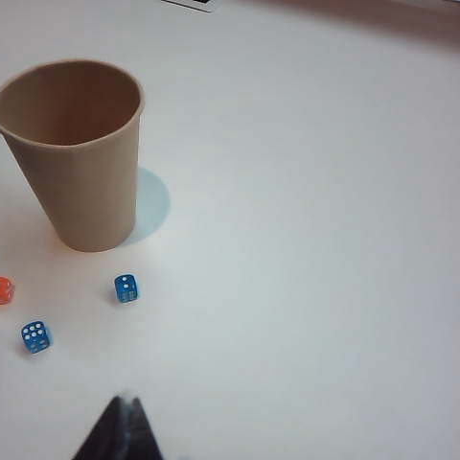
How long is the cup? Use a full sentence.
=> Taking its longest dimension, the cup measures about 4.0 in.
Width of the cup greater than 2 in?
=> yes
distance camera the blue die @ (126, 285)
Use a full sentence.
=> The blue die @ (126, 285) has a depth from the camera of 9.6 in.
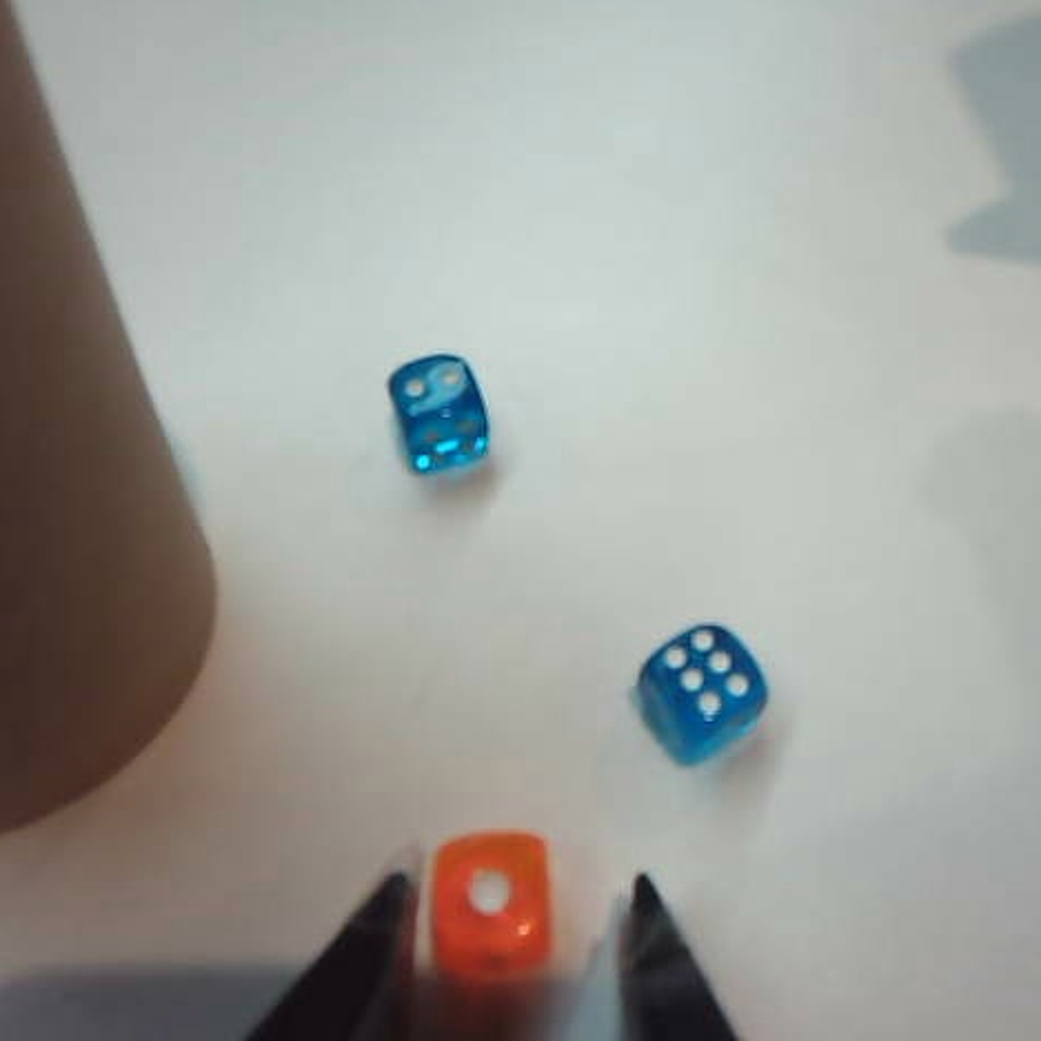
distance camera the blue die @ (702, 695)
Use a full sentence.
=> The blue die @ (702, 695) has a depth from the camera of 4.4 in.
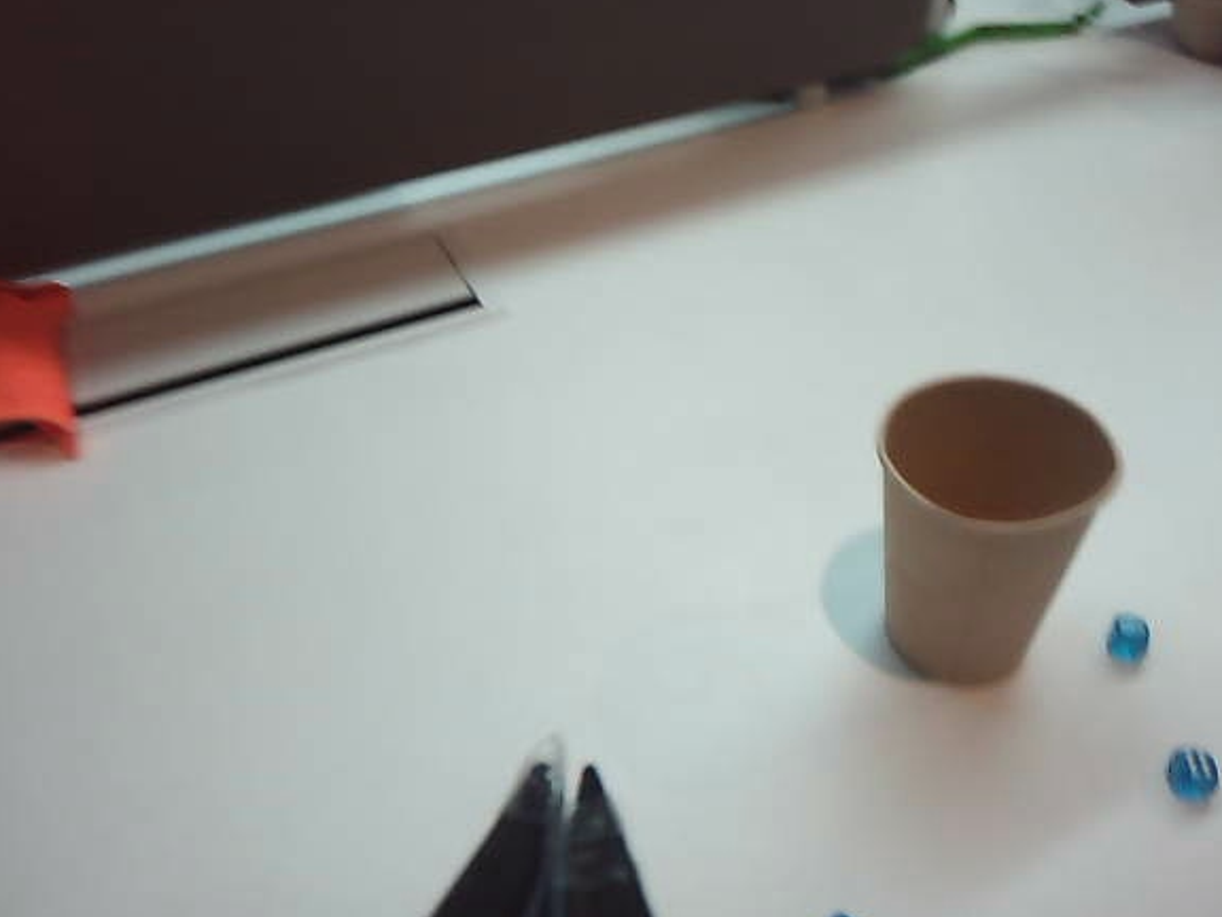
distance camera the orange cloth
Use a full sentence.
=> The orange cloth has a depth from the camera of 20.1 in.
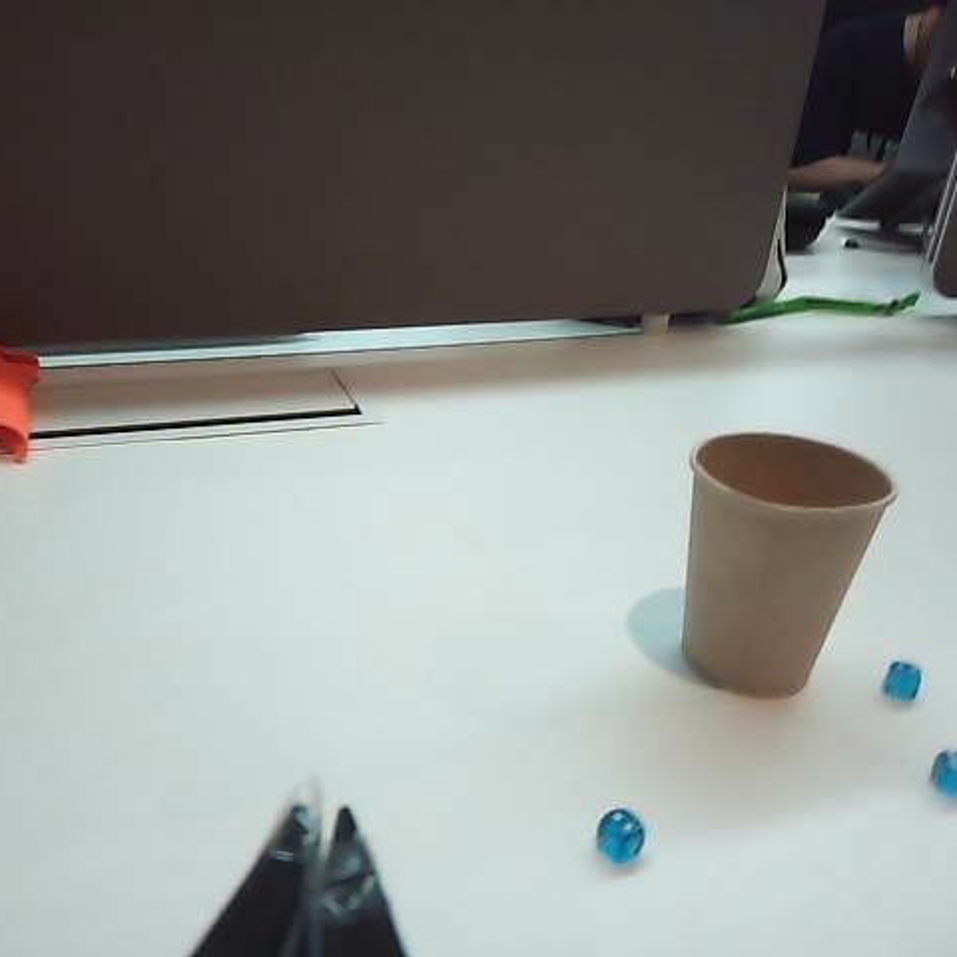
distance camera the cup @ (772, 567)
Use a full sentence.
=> The cup @ (772, 567) has a depth from the camera of 13.3 in.
